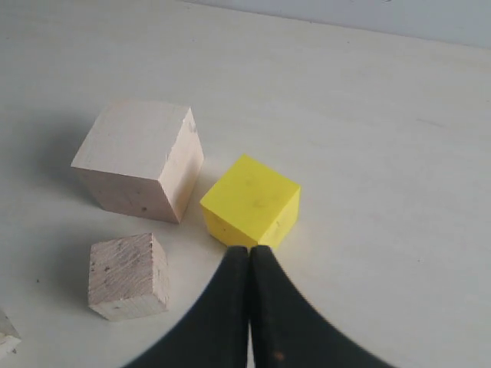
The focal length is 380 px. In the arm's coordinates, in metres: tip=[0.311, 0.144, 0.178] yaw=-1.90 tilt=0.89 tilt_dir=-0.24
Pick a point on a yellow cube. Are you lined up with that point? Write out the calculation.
Yellow cube: pixel (249, 207)
Where the gripper would land, going straight down: (266, 344)
Offset right in the image ≈ -0.010 m
Offset up in the image ≈ 0.094 m
Image right, in the arm's axes = (cos(yaw), sin(yaw)) = (cos(-1.90), sin(-1.90)) = (-0.323, -0.946)
Image up, in the arm's axes = (-sin(yaw), cos(yaw)) = (0.946, -0.323)
Move = offset right × image right + offset up × image up = -0.010 × (-0.323, -0.946) + 0.094 × (0.946, -0.323) = (0.092, -0.021) m
New position = tip + move = (0.311, 0.144) + (0.092, -0.021) = (0.403, 0.123) m
Length of the move = √(0.092² + (-0.021)²) = 0.094 m
Lined up (within 0.02 m)? 0.094 ≥ 0.02, so no
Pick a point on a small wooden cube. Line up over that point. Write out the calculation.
Small wooden cube: pixel (128, 280)
Where the gripper would land, going straight down: (266, 344)
Offset right in the image ≈ -0.100 m
Offset up in the image ≈ 0.038 m
Image right, in the arm's axes = (cos(yaw), sin(yaw)) = (cos(-1.90), sin(-1.90)) = (-0.323, -0.946)
Image up, in the arm's axes = (-sin(yaw), cos(yaw)) = (0.946, -0.323)
Move = offset right × image right + offset up × image up = -0.100 × (-0.323, -0.946) + 0.038 × (0.946, -0.323) = (0.068, 0.082) m
New position = tip + move = (0.311, 0.144) + (0.068, 0.082) = (0.379, 0.226) m
Length of the move = √(0.068² + 0.082²) = 0.107 m
Lined up before moving (within 0.02 m)? 0.107 ≥ 0.02, so no
